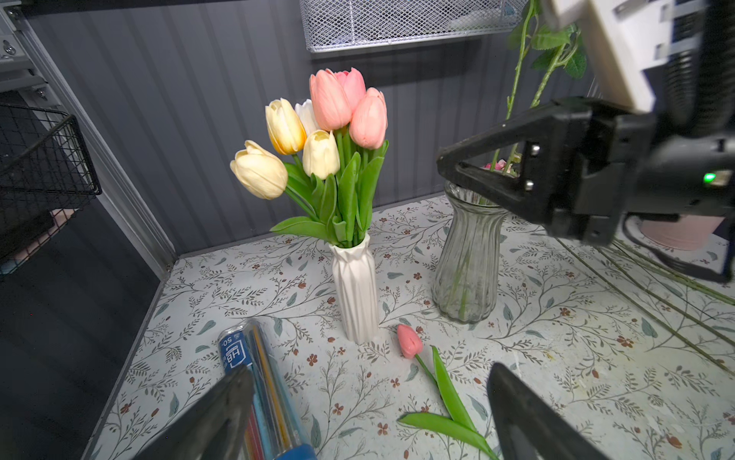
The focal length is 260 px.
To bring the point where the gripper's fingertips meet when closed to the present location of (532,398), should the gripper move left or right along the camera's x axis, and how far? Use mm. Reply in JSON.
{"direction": "right", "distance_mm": 48}

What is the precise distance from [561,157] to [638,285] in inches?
19.11

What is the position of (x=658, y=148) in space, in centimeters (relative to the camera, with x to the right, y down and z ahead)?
(15.0, -3.9, 13.2)

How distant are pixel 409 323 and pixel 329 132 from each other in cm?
32.1

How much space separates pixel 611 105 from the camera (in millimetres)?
133

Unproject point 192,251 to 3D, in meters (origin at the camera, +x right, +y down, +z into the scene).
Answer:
(-0.432, 0.050, 0.634)

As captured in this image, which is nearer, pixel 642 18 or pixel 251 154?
pixel 642 18

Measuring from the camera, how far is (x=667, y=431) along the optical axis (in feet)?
0.972

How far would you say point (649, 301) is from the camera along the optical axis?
42.2cm

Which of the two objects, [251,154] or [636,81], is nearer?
[636,81]

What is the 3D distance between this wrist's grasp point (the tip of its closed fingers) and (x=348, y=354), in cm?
32.9

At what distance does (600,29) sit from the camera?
12.4 cm

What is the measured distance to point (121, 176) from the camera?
1.642ft

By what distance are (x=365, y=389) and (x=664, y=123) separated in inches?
14.86

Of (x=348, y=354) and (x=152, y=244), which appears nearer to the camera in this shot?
(x=348, y=354)

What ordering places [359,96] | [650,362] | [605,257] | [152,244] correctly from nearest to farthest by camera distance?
[359,96]
[650,362]
[605,257]
[152,244]

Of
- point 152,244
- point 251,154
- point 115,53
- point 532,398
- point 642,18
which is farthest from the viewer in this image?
point 152,244

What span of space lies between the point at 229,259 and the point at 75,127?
360mm

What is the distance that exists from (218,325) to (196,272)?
16.8cm

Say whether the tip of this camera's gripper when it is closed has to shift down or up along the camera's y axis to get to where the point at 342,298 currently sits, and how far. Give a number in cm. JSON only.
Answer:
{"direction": "down", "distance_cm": 3.6}

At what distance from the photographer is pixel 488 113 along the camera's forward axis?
65.9cm

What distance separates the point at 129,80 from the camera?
0.437 m

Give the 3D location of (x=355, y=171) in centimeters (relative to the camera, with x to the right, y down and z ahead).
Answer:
(-1.1, -5.2, 24.6)

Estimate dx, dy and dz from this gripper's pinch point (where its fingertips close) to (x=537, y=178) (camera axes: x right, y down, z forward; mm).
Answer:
(102, -79, 59)

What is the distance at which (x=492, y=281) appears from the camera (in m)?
0.379

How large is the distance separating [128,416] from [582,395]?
1.994ft

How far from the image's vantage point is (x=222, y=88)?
476 mm
